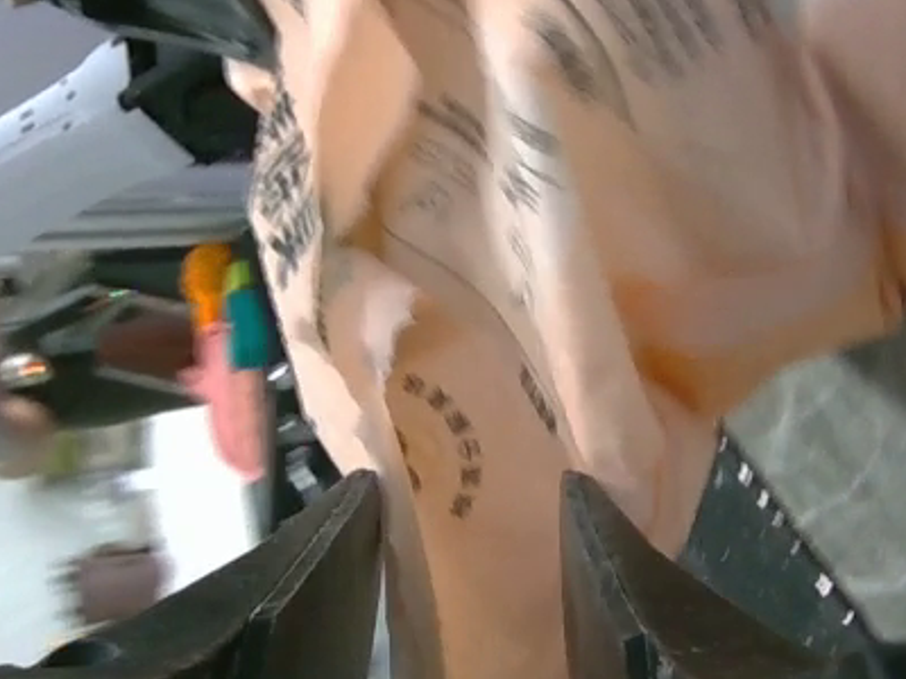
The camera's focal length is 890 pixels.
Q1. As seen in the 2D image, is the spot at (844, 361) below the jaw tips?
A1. No.

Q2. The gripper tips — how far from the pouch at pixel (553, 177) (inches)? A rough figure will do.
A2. Something like 2 inches.

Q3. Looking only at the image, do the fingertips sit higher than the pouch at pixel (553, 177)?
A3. No.

